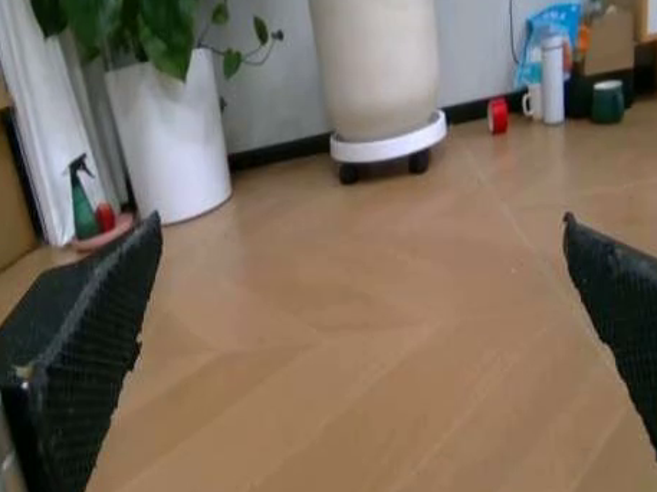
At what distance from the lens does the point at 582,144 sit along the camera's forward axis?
1393 mm

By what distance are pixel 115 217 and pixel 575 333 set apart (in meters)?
1.52

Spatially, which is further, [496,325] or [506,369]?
[496,325]

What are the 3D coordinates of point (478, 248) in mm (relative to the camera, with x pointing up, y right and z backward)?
(-3, 315, -998)

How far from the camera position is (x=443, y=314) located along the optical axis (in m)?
0.83

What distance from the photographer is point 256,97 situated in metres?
1.98

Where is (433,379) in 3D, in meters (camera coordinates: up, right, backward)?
(-0.146, 0.154, -0.697)

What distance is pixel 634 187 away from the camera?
3.569 ft

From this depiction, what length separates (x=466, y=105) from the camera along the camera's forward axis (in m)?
1.90

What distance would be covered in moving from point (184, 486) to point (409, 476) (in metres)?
0.29

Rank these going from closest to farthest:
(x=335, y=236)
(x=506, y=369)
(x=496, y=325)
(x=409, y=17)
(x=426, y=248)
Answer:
1. (x=506, y=369)
2. (x=496, y=325)
3. (x=426, y=248)
4. (x=335, y=236)
5. (x=409, y=17)

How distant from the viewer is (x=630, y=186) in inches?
42.96

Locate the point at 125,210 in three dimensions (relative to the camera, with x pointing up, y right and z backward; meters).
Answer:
(0.109, -0.836, -1.888)

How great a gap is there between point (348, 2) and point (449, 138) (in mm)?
606

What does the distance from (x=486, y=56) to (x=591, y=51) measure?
1.295ft

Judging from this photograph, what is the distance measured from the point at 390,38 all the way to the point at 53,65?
1132mm

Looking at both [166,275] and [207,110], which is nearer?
[166,275]

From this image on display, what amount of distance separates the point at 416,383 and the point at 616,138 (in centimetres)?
105.9

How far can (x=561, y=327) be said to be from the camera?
0.73 m

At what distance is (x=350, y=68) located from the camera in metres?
1.41

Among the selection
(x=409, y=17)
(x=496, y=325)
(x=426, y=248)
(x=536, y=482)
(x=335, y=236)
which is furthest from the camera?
(x=409, y=17)

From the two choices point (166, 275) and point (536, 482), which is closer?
point (536, 482)

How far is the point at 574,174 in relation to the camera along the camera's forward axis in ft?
3.99
